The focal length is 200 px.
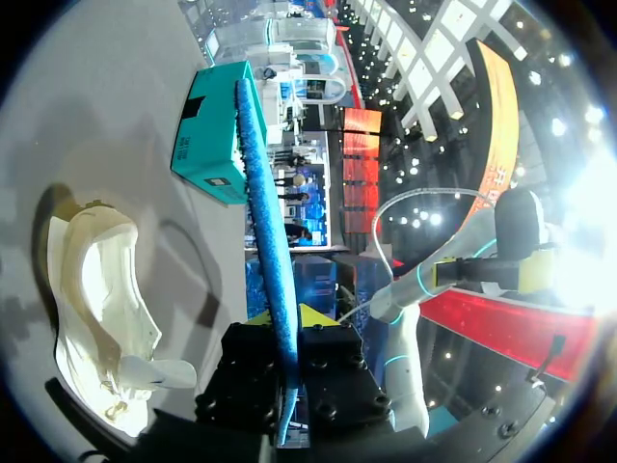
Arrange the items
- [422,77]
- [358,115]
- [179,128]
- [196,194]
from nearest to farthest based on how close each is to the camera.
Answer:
[179,128]
[196,194]
[422,77]
[358,115]

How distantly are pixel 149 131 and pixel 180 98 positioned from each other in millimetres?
138

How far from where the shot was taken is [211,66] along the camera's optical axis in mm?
413

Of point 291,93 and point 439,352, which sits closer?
point 439,352

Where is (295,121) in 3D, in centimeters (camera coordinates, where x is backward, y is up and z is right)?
(-559.7, 335.6, -21.0)

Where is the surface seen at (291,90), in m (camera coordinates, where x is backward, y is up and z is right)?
(-4.366, 3.638, -0.277)

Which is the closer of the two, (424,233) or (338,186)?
(424,233)

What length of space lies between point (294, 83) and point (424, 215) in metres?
4.780

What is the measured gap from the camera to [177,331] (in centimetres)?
33.2

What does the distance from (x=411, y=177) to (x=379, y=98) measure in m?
3.288

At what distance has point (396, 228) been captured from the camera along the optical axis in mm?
5649

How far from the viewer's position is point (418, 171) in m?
4.620

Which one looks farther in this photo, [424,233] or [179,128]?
[424,233]

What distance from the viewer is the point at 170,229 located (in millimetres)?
350

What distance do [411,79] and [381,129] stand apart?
2200 millimetres

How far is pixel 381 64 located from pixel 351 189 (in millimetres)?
4830

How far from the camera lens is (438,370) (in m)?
3.086

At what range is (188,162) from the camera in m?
0.342

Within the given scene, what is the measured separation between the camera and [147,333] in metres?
0.143

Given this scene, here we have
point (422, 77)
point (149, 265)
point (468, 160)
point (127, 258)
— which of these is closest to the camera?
point (127, 258)

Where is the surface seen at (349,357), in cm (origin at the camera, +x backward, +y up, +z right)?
(-6.5, -4.7, 1.8)

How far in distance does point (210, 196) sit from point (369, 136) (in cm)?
659.2

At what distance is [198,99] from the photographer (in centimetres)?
35.0
